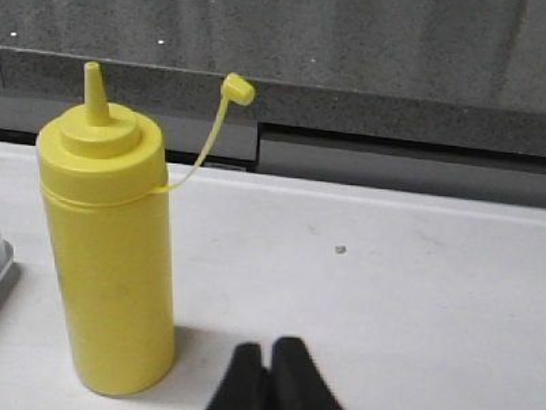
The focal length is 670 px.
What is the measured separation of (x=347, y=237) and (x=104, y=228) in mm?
261

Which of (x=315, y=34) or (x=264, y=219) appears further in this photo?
(x=315, y=34)

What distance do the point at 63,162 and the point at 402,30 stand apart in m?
0.436

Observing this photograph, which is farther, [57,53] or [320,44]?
[320,44]

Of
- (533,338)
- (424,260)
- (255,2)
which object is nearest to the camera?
(533,338)

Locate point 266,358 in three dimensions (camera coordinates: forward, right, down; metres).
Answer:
(0.371, -0.004, 0.085)

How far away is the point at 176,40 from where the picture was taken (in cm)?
59.9

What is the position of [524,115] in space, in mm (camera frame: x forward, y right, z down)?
(530, 197, -70)

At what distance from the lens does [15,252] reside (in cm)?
50.1

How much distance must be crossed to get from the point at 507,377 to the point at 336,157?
0.793 ft

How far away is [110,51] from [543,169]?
38.4 cm

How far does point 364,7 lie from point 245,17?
5.11 inches

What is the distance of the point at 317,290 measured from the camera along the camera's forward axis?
1.603 ft

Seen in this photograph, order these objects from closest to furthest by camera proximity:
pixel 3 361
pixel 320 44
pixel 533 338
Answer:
pixel 3 361
pixel 533 338
pixel 320 44

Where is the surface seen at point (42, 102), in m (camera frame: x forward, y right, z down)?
(0.602, -0.206, -0.091)

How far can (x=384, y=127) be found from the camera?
554 mm

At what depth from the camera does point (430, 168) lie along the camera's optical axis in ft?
1.929

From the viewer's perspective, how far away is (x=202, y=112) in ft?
1.871

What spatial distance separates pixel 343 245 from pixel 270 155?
0.398 ft

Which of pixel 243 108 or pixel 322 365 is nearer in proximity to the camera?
pixel 322 365

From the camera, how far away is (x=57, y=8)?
636 millimetres

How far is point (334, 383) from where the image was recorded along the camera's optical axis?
1.385 feet

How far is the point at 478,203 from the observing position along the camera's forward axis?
0.588m
